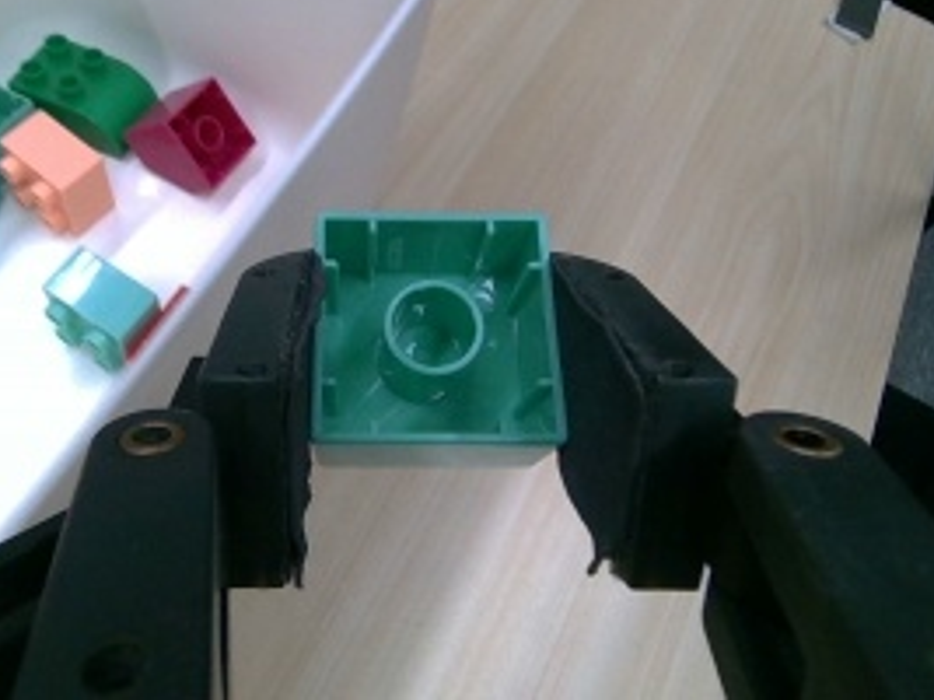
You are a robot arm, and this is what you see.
[request] How must the maroon brick near column 194, row 138 translate in the camera frame (left/right, up/down, forward/back) to arrive where the dark green brick near column 82, row 89 is?
[A] 0.045 m to the right / 0.021 m up / 0.011 m forward
[B] 0.045 m to the left / 0.021 m down / 0.011 m forward
[C] 0.045 m to the left / 0.021 m up / 0.011 m forward
[D] 0.045 m to the right / 0.021 m down / 0.011 m forward
[reply] C
[request] Can you confirm whether the salmon brick near column 57, row 173 is narrower than 0.046 m?
[A] No
[B] Yes
[reply] B
[request] How should the pale mint brick near column 99, row 302 be displaced, using the camera's left/right, up/down and forward/back directions, so that it sits where the dark green brick near column 82, row 89 is?
[A] 0.025 m to the left / 0.080 m down / 0.050 m forward
[B] 0.025 m to the right / 0.080 m up / 0.050 m forward
[C] 0.025 m to the left / 0.080 m up / 0.050 m forward
[D] 0.025 m to the right / 0.080 m down / 0.050 m forward
[reply] C
[request] Which way, up or down in the image, would the salmon brick near column 57, row 173 have to slide to end up at the pale mint brick near column 99, row 302?
[A] up
[B] down
[reply] B
